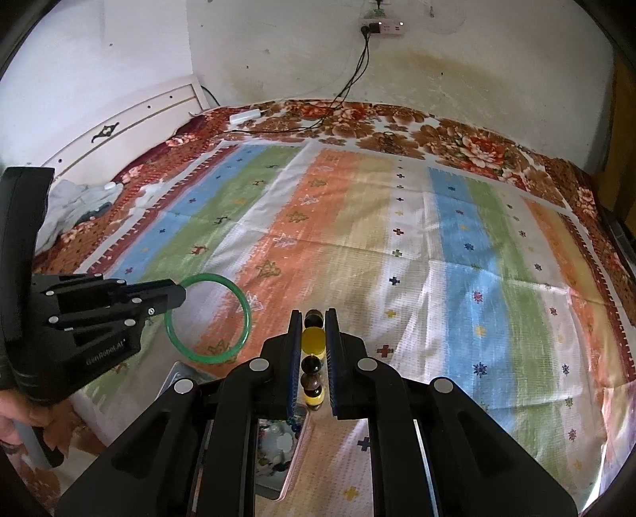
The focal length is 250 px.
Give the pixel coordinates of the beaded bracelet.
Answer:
[313,338]

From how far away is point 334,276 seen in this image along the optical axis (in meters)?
0.359

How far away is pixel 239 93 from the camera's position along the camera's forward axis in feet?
3.224

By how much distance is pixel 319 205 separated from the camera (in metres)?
0.487

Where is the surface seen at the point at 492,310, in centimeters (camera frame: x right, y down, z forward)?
(27.0, 7.7, 29.9)

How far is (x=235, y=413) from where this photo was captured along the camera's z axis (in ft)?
0.168

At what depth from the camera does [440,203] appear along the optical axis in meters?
0.491

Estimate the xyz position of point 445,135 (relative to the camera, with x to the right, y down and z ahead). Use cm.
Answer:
(47.5, -46.3, 72.6)

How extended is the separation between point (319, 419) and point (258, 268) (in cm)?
23.8

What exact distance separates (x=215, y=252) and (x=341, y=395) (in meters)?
0.378

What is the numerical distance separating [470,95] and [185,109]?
4.307 ft

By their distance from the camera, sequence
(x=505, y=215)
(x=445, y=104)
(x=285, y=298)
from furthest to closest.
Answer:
(x=445, y=104) > (x=505, y=215) > (x=285, y=298)

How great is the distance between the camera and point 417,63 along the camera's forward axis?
2.153ft

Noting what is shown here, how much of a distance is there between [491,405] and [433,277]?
21.3cm

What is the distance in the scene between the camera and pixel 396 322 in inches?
11.85

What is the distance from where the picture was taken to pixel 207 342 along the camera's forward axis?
11.07 inches

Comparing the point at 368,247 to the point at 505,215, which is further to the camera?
the point at 505,215

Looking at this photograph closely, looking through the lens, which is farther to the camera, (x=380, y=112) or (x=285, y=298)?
(x=380, y=112)
